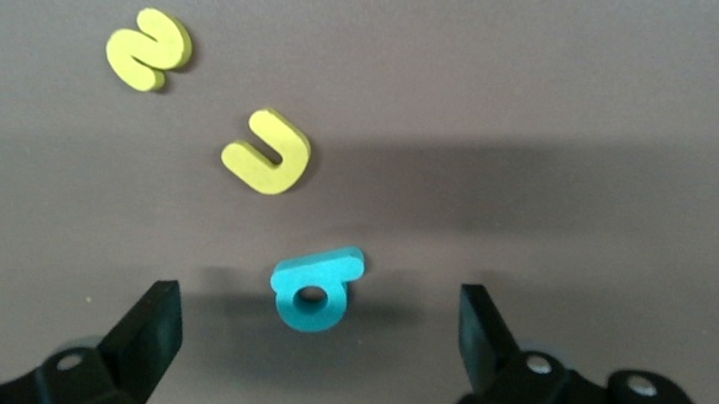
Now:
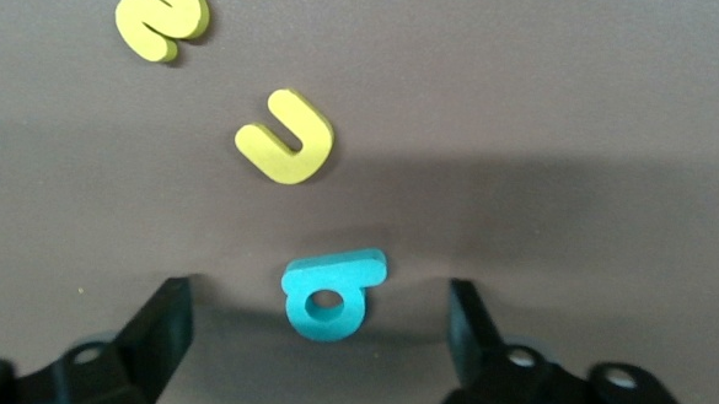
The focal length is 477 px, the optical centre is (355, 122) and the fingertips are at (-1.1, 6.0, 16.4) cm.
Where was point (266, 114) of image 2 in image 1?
[248, 133]
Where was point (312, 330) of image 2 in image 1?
[300, 323]
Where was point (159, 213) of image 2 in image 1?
[154, 224]
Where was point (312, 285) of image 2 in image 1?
[298, 282]
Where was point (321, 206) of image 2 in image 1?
[304, 210]
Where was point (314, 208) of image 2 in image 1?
[297, 212]
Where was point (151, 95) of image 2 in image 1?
[142, 119]
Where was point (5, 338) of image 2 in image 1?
[4, 337]
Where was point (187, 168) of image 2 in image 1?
[179, 184]
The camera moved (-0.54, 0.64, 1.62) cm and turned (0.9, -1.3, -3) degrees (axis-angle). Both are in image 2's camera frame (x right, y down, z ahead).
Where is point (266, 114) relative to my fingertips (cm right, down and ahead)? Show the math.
In image 1: (248, 133)
Lens distortion: small
Without the rotation = (248, 133) rotated by (-0.9, 1.3, 3) degrees = (259, 135)
Parallax in y = 135 - 114 = 21 px
Pixels from centre = 135 - 122 = 13 px
Depth = (focal length * move down - pixels from centre * move ahead) / parallax = (477 * 0.64 - 13 * 1.62) / 21 = (305.28 - 21.06) / 21 = 284.22 / 21 = 13.5 cm
Right of the camera = (x - centre x) * depth / focal length = (266 - 355) * 13.5 / 477 = -2.5 cm
Down from the camera = (y - centre y) * depth / focal length = (114 - 122) * 13.5 / 477 = -0.2 cm
Offset = (right, down, depth) - fingertips = (-2.5, -0.2, 13.5) - (-1.1, 6.0, 16.4) = (-1.4, -6.2, -2.9) cm
Is that point where the fingertips would close? no
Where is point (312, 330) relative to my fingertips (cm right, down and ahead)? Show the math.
In image 1: (300, 323)
Lens distortion: small
Without the rotation = (300, 323) rotated by (-0.9, 1.3, 3) degrees = (300, 328)
Parallax in x = 300 - 312 = -12 px
Pixels from centre = 300 - 355 = -55 px
Depth = (focal length * move right - pixels from centre * move ahead) / parallax = (477 * (-0.54) - (-55) * 1.62) / (-12) = (-257.58 - (-89.1)) / (-12) = -168.48 / (-12) = 14.0 cm
Right of the camera = (x - centre x) * depth / focal length = (312 - 355) * 14.0 / 477 = -1.3 cm
Down from the camera = (y - centre y) * depth / focal length = (330 - 122) * 14.0 / 477 = 6.1 cm
Offset = (right, down, depth) - fingertips = (-1.3, 6.1, 14.0) - (-1.1, 6.0, 16.4) = (-0.2, 0.1, -2.4) cm
Is that point where the fingertips would close? yes
